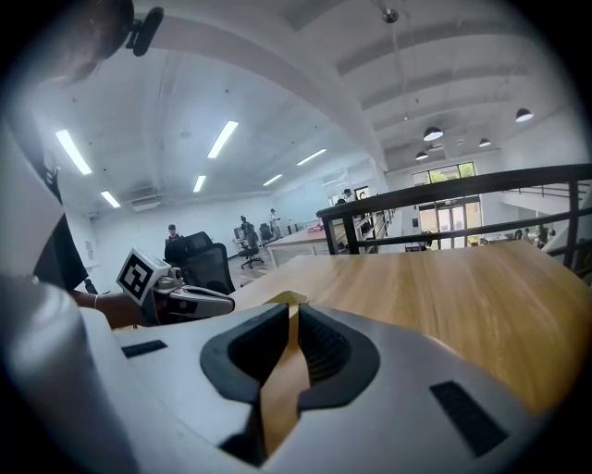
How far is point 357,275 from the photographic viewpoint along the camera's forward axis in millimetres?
475

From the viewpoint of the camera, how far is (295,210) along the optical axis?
6.25 meters

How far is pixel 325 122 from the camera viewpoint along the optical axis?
344.4 cm

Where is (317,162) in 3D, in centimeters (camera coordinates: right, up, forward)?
(91.7, 289.2, 517.2)

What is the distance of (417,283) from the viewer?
1.005 ft

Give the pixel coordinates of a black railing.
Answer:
(462,193)

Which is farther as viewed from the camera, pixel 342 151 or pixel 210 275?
pixel 342 151

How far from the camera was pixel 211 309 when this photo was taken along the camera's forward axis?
0.18 meters

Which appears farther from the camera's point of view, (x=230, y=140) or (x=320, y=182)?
(x=320, y=182)

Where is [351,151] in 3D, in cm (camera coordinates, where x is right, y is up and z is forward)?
(211.0, 307.9, 448.9)

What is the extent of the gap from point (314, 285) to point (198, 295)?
39.1cm

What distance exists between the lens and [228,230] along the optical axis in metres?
5.57

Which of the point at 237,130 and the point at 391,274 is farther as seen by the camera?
the point at 237,130

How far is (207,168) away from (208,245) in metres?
4.42

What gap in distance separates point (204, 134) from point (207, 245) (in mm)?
3324

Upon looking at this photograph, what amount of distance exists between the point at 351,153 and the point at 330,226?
506.3cm

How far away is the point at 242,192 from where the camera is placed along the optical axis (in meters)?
6.33

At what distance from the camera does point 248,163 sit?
15.368ft
